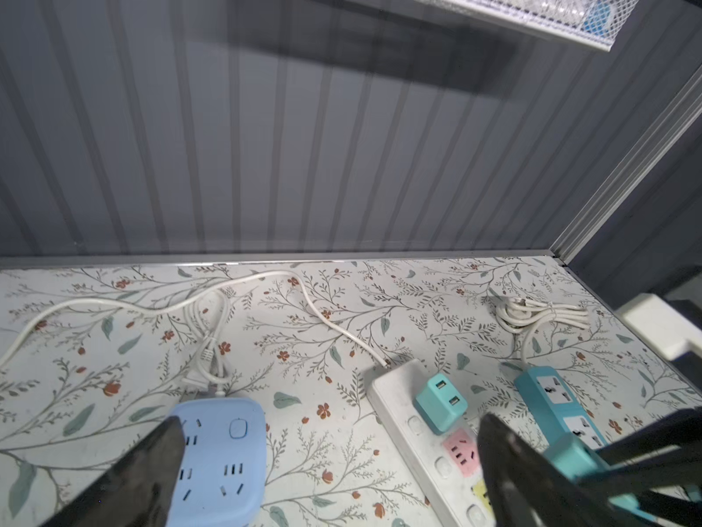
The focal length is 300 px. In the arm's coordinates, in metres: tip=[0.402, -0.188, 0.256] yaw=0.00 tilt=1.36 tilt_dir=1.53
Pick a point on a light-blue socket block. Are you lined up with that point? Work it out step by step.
Light-blue socket block: at (222, 460)
Where the gripper would land, going straight down: below the picture
Gap right in the picture ≈ -0.059 m
Gap up in the picture ≈ 0.062 m
Picture right, in the arm's axes = (cos(yaw), sin(yaw)) = (cos(0.00), sin(0.00)) = (1.000, 0.000)
Picture up, in the arm's axes = (-sin(yaw), cos(yaw)) = (0.000, 1.000)
Move = gap right × picture right + gap up × picture up = -0.059 × (1.000, 0.000) + 0.062 × (0.000, 1.000) = (-0.059, 0.062) m
Target = tip + move = (0.402, -0.188) + (-0.059, 0.062) = (0.343, -0.126) m
Length of the move = √((-0.059)² + 0.062²) = 0.086 m
Lined up (within 0.02 m)? 0.086 ≥ 0.02, so no
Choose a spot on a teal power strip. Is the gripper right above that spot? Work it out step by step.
Teal power strip: at (560, 411)
Where the gripper would land, going straight down: below the picture
Gap right in the picture ≈ 0.329 m
Gap up in the picture ≈ 0.132 m
Picture right, in the arm's axes = (cos(yaw), sin(yaw)) = (cos(0.00), sin(0.00)) = (1.000, 0.000)
Picture up, in the arm's axes = (-sin(yaw), cos(yaw)) = (0.000, 1.000)
Move = gap right × picture right + gap up × picture up = 0.329 × (1.000, 0.000) + 0.132 × (0.000, 1.000) = (0.329, 0.132) m
Target = tip + move = (0.402, -0.188) + (0.329, 0.132) = (0.731, -0.056) m
Length of the move = √(0.329² + 0.132²) = 0.354 m
Lined up (within 0.02 m)? 0.354 ≥ 0.02, so no
